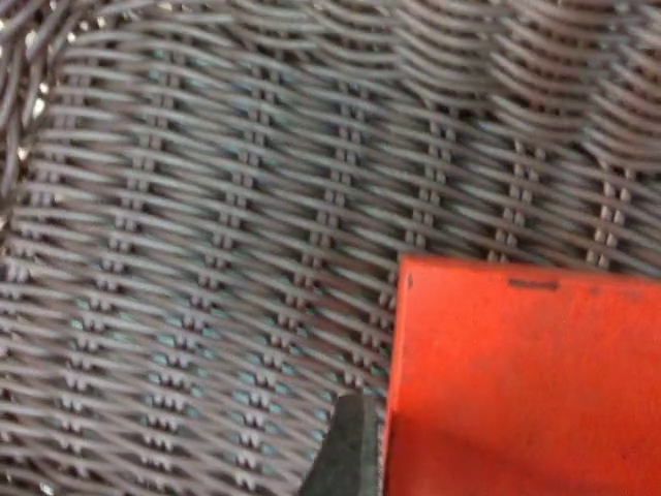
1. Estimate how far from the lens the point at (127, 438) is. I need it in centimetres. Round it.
17 cm.
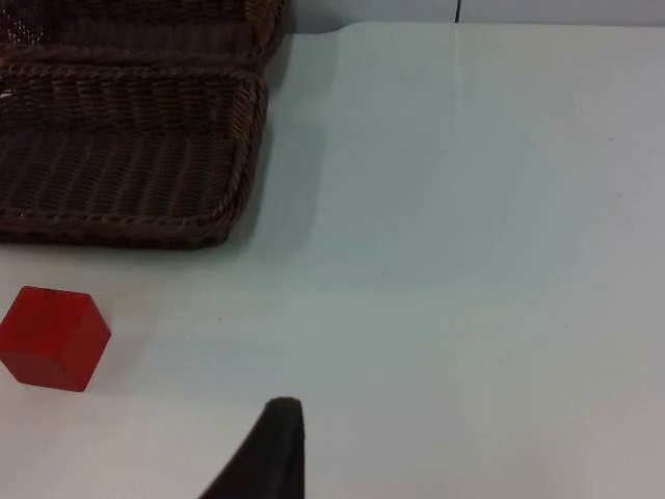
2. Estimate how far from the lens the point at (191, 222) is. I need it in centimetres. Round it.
45 cm.
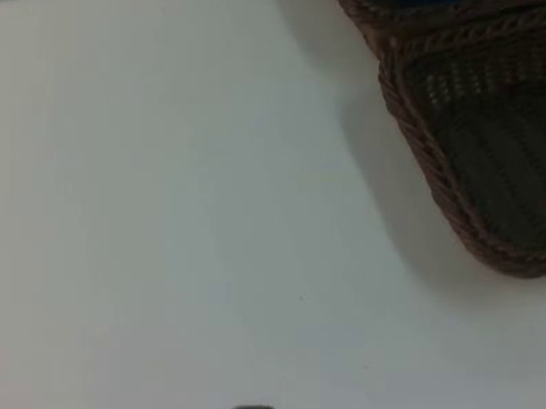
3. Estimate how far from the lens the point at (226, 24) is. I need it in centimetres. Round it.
67 cm.
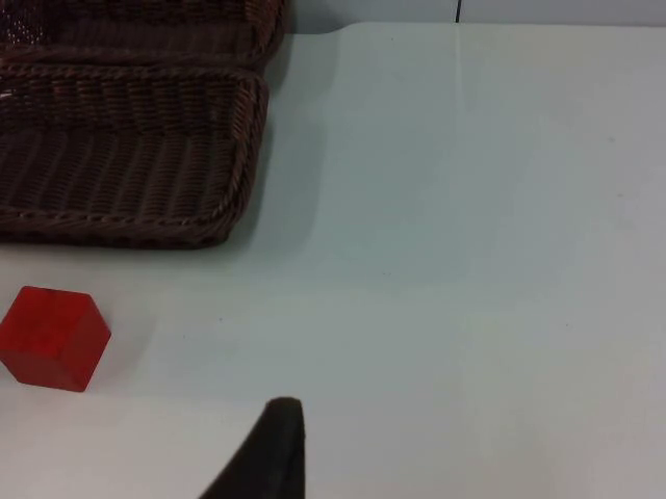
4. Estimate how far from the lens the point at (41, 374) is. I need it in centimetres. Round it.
42 cm.
